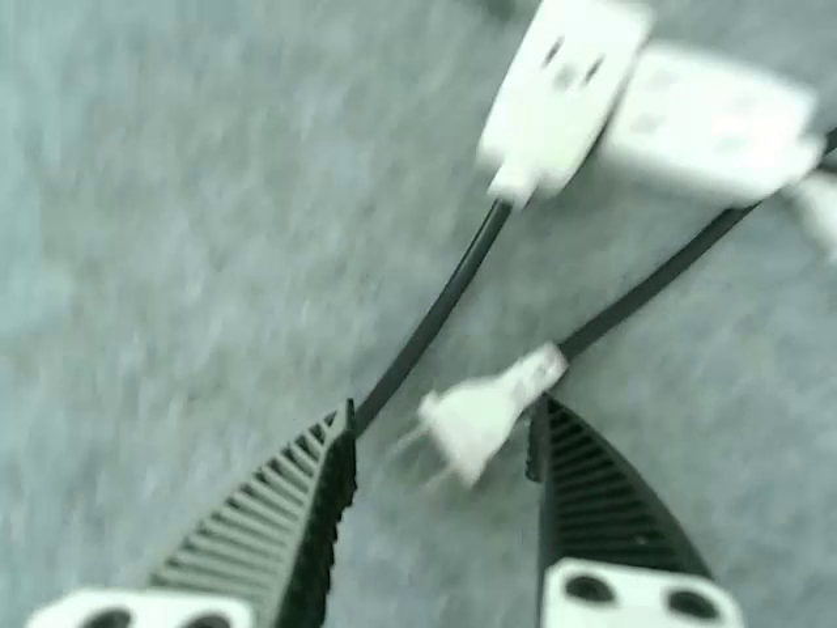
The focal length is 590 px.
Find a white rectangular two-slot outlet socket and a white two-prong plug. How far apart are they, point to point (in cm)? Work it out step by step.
White rectangular two-slot outlet socket: pixel (573, 59), depth: about 16.5 cm
White two-prong plug: pixel (468, 419), depth: about 15.5 cm
Offset across the image: about 10.3 cm
Depth offset = 16.5 - 15.5 = 1.0 cm
Distance = sqrt(offset across the image^2 + depth offset^2) = sqrt(10.3^2 + 1.0^2) = 10.3 cm
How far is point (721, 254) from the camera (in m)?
0.182
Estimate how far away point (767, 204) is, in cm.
18.6
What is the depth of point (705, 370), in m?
0.174
